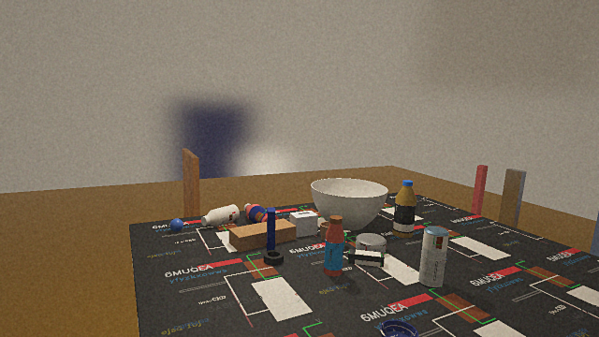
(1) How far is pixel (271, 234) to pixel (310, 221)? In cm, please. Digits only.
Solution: 16.9
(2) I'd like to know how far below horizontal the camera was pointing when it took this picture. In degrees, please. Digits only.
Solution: 12
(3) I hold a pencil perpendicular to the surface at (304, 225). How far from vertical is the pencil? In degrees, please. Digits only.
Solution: 90
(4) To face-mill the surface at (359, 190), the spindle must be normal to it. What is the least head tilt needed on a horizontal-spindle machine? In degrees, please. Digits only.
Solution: 16
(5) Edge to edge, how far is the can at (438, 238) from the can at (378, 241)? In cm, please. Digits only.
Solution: 13.6
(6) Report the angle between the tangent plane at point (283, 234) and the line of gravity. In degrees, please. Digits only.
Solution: 1
